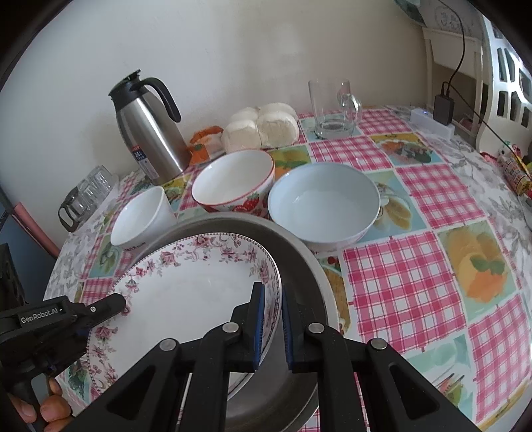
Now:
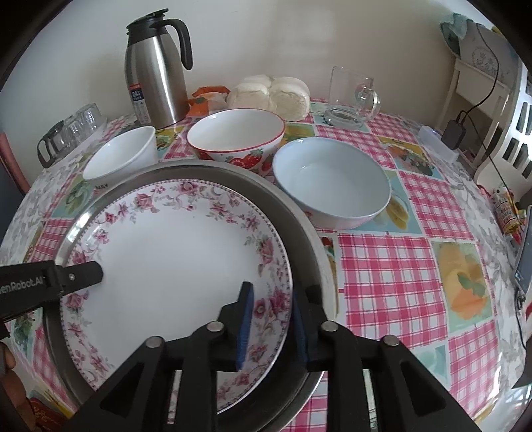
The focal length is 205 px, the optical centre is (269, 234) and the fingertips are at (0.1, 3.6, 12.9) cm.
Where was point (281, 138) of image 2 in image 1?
[273, 175]
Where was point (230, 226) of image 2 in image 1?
[237, 264]
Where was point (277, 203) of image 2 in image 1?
[277, 237]
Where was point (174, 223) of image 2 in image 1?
[194, 272]
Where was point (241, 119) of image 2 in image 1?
[235, 165]
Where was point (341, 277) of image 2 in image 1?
[350, 291]
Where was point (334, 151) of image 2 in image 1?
[322, 174]
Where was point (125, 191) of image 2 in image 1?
[151, 251]
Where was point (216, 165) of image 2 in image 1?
[222, 215]
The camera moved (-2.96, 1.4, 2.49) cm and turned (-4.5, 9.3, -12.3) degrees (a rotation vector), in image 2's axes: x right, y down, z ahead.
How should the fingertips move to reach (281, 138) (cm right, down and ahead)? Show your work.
In image 1: (273, 175)
Lens distortion: small
Corrected for the turn = (273, 175) rotated by (4.5, -9.3, 12.3) degrees = (254, 156)
Parallax in x = 254 − 281 = -27 px
Pixels from centre = 254 − 269 = -15 px
Depth = (focal length × move right − pixels from centre × move ahead) ÷ parallax = (205 × (-2.96) − (-15) × 2.49) ÷ (-27) = (-606.8 − (-37.35)) ÷ (-27) = -569.45 ÷ (-27) = 21.1 cm
Right of the camera ≈ 1.3 cm
Down from the camera ≈ -10.7 cm
From the fingertips = (right, down, depth) − fingertips = (1.3, -10.7, 21.1) − (0.1, 3.6, 12.9) = (1.2, -14.3, 8.2) cm
Between the fingers? no
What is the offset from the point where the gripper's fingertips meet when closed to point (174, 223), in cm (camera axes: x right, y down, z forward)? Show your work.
In image 1: (194, 272)
Lens distortion: too large to triangulate
Depth ≈ 16.5 cm
Right of the camera ≈ -8.3 cm
Down from the camera ≈ -1.0 cm
From the fingertips = (right, down, depth) − fingertips = (-8.3, -1.0, 16.5) − (0.1, 3.6, 12.9) = (-8.4, -4.6, 3.6) cm
Between the fingers? no
